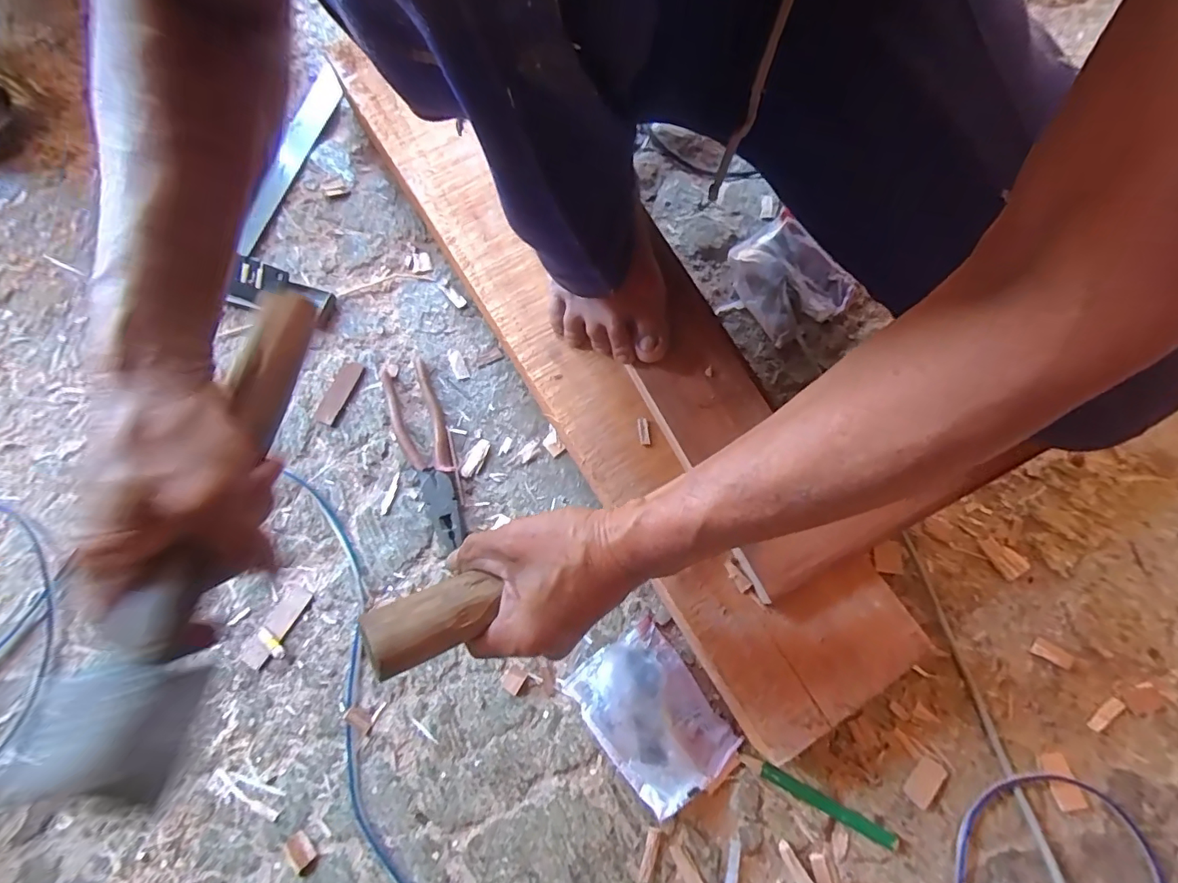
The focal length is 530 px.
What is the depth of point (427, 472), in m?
0.506
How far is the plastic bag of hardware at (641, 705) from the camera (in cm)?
44.5
